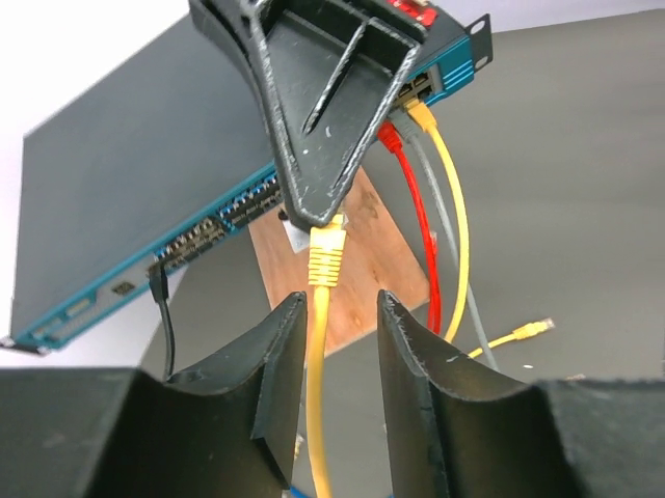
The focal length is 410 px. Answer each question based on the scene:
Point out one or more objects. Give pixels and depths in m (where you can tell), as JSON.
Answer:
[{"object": "black cable", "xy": [162, 311]}, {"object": "plug", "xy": [325, 255], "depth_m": 0.154}, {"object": "yellow cable", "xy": [317, 394]}]

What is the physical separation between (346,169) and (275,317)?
0.069 meters

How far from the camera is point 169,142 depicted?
372 millimetres

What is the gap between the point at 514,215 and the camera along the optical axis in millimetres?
532

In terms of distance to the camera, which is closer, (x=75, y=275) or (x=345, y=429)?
(x=75, y=275)

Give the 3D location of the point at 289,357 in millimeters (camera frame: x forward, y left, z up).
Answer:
(99, 12, -26)

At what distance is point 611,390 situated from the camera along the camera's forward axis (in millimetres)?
33

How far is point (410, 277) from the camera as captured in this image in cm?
54.2

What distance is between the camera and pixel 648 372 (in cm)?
40.0

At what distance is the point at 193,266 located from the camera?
2.418 feet

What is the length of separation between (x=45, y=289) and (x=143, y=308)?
1.138ft

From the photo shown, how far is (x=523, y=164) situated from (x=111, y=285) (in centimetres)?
52.3

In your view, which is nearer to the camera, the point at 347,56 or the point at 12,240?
the point at 347,56

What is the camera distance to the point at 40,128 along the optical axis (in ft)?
1.611

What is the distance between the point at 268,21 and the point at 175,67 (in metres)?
0.320

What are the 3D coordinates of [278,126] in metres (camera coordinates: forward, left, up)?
(0.155, 0.023, 0.047)

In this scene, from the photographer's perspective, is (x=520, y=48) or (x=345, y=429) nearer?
(x=345, y=429)

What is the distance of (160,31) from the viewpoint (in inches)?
25.53
